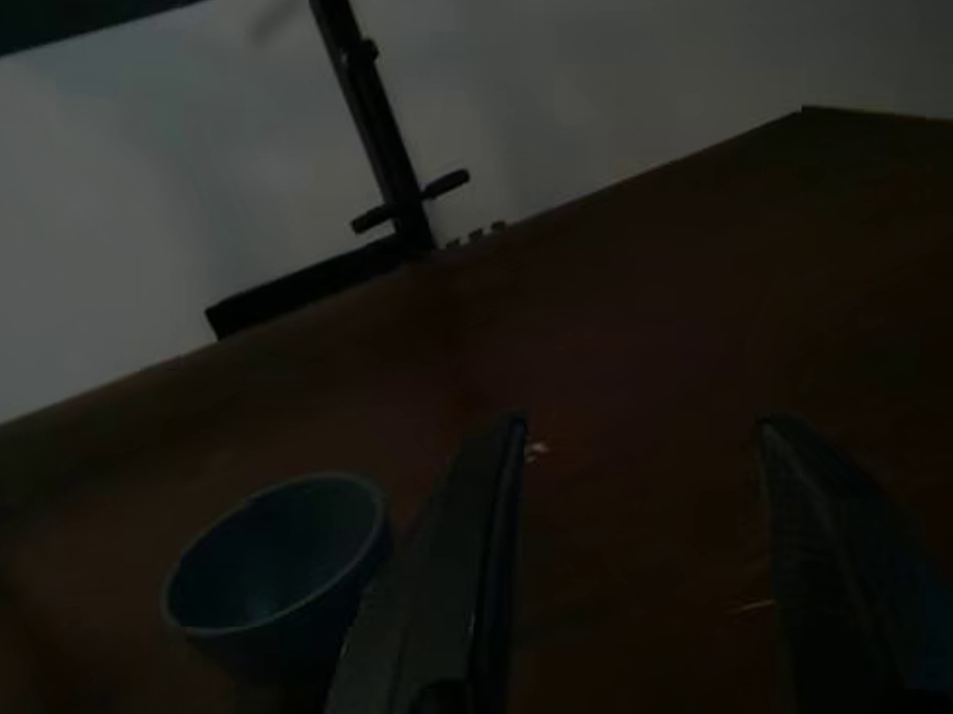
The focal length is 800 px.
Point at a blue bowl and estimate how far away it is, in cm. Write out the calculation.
Pixel: (266, 588)
Edges: (229, 669), (320, 476)
Apparent span = sqrt((320 - 229)^2 + (669 - 476)^2) = 213 px
Physical span ≈ 9.0 cm
Depth = focal length * physical span / apparent span = 800 * 9.0 / 213 = 33.8 cm
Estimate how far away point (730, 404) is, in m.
0.421
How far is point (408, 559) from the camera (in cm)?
8.0
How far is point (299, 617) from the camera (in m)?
0.282
